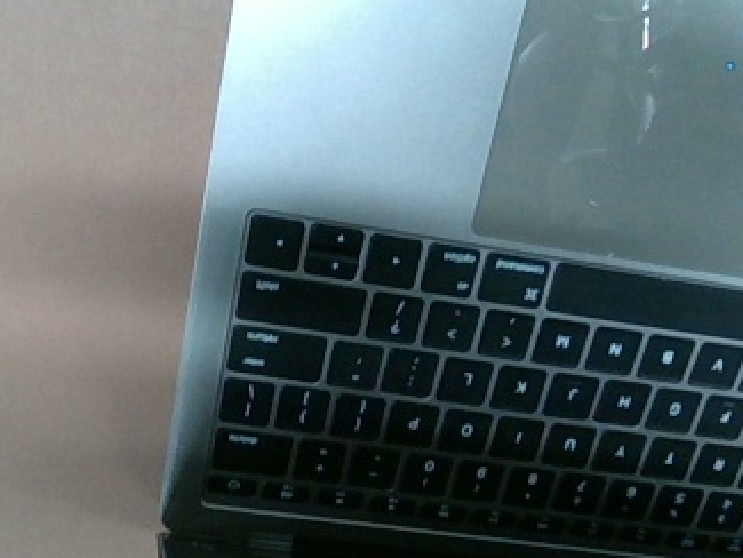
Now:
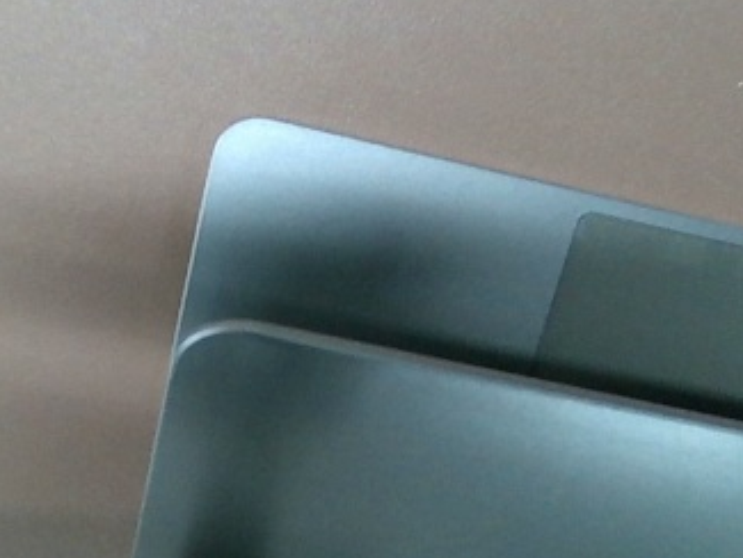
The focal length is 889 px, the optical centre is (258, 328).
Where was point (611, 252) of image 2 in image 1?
out of view
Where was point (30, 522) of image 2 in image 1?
[113, 246]
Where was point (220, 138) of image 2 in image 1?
out of view
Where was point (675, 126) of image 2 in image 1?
out of view
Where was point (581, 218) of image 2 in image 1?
out of view
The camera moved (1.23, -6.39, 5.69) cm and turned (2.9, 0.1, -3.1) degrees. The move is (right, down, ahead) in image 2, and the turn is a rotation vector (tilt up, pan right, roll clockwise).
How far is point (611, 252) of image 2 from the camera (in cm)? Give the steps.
Match in image 1: out of view, so can't triangulate
Estimated depth ≈ 20.4 cm
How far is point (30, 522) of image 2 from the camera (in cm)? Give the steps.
Match in image 1: (113, 246)
Lens distortion: small
Without the rotation = (113, 246) rotated by (-2.9, -0.1, 3.1) degrees = (115, 283)
Parallax in y = 283 - 522 = -239 px
Pixels from centre = 283 - 328 = -45 px
Depth = (focal length · move down - pixels from centre · move ahead) / parallax = (889 · (-6.39) - (-45) · 5.69) / (-239) = (-5680.71 - (-256.05)) / (-239) = -5424.66 / (-239) = 22.7 cm
